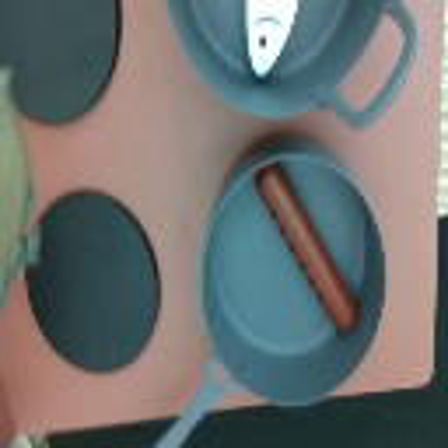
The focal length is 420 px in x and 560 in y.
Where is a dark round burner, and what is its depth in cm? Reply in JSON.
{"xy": [92, 288], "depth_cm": 34.8}
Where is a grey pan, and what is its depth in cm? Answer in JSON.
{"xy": [267, 323], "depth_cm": 37.0}
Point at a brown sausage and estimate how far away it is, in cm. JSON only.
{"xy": [274, 187], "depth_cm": 32.6}
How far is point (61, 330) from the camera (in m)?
0.355
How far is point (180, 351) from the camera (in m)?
0.379
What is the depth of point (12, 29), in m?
0.317
